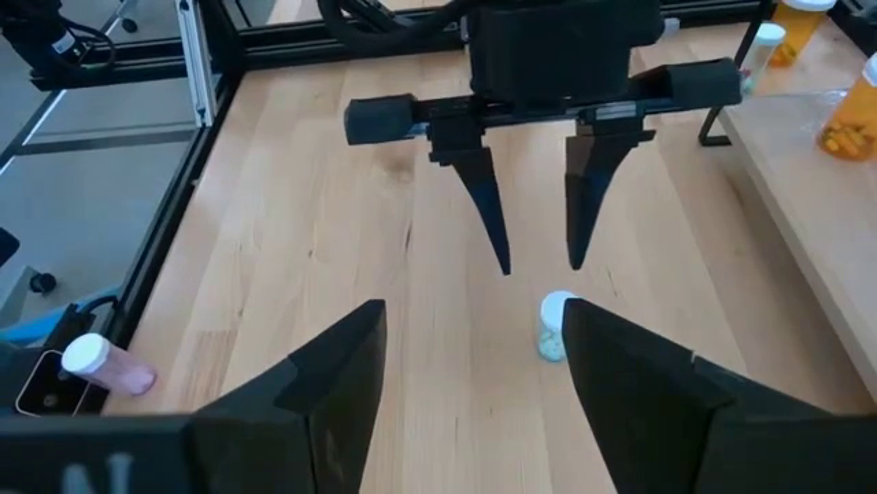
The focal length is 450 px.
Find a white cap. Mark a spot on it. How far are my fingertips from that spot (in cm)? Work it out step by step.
Where the fingertips would meet: at (481, 315), depth ≈ 10.9 cm
White cap: at (87, 351), depth ≈ 29.5 cm
Ahead = object depth - fingertip depth = 29.5 - 10.9 = 18.6 cm
Right of the fingertips ≈ -24.8 cm
Down from the fingertips ≈ 5.7 cm
Straight-line distance = sqrt(ahead^2 + right^2 + down^2) = sqrt(18.6^2 + (-24.8)^2 + 5.7^2) = 31.5 cm
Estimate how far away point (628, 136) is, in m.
0.205
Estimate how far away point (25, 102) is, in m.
2.187
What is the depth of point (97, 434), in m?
0.033
